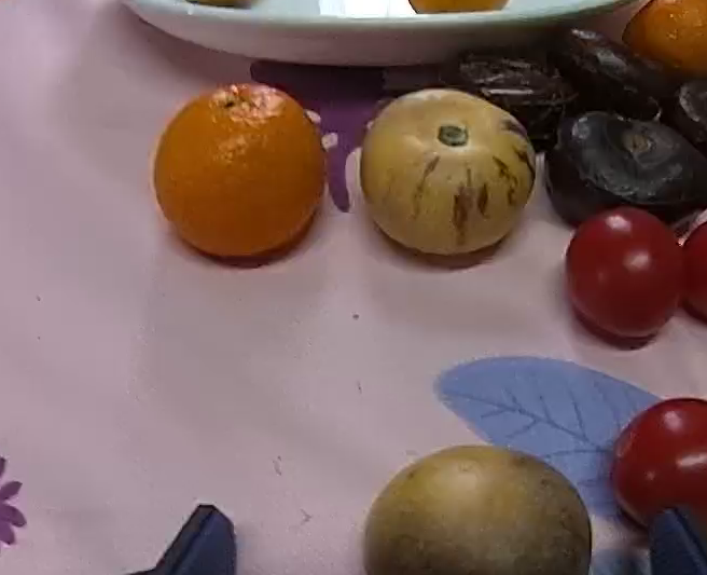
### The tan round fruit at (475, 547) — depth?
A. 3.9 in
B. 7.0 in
A.

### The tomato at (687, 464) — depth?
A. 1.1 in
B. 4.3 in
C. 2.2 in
B.

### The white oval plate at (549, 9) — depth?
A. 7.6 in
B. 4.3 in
A.

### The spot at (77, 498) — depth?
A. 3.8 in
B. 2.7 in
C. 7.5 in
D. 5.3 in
D.

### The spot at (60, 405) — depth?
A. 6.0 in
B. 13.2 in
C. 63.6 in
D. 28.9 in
A.

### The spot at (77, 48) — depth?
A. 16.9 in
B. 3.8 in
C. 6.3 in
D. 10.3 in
D.

